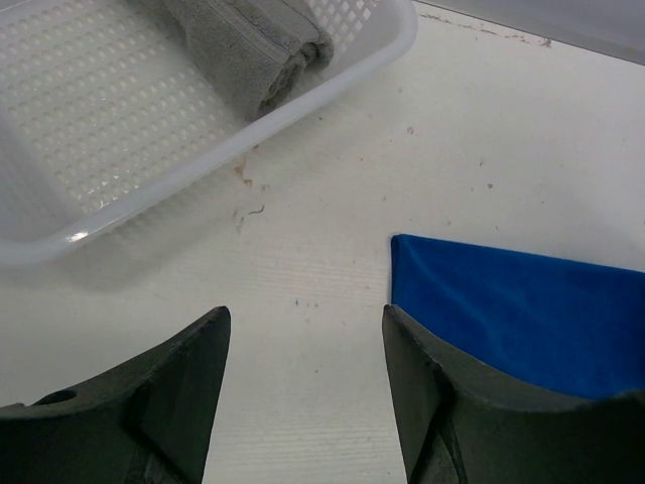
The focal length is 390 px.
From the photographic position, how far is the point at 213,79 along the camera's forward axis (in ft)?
1.163

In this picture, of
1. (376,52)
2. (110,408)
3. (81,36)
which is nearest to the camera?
(110,408)

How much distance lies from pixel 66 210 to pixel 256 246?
155 millimetres

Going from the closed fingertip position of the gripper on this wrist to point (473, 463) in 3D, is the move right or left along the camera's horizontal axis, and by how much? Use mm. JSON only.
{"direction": "right", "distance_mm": 32}

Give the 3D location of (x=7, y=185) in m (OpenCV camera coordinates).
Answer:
(-0.251, -0.047, 0.304)

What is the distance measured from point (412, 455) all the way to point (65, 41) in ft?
1.327

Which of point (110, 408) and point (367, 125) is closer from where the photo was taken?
point (110, 408)

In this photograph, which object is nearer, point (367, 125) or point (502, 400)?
point (502, 400)

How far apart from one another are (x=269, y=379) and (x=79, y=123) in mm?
269

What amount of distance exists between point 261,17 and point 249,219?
16.1cm

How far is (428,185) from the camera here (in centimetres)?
40.9

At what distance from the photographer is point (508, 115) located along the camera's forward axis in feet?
1.477

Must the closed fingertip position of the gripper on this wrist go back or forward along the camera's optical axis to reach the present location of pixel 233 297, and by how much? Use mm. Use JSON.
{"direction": "forward", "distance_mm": 193}

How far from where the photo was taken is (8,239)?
0.217m

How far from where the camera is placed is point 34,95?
318 mm

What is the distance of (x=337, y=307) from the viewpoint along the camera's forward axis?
0.364m

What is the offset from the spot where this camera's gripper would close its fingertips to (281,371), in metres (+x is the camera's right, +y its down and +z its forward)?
(-0.033, 0.086, 0.194)

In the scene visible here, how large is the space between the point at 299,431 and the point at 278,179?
0.738 ft

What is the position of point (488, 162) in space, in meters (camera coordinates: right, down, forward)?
(0.176, -0.091, 0.433)

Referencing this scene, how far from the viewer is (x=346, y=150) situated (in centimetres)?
39.0

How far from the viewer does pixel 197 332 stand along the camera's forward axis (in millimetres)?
111

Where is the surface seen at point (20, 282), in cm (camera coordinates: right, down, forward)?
(-24.0, 2.9, 30.2)

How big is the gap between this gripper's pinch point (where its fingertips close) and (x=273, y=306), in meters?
0.208

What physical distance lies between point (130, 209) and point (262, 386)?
0.608 ft

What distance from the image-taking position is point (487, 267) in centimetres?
40.9

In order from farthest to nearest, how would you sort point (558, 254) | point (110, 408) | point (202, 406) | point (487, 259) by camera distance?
point (558, 254)
point (487, 259)
point (202, 406)
point (110, 408)

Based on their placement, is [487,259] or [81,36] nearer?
[81,36]
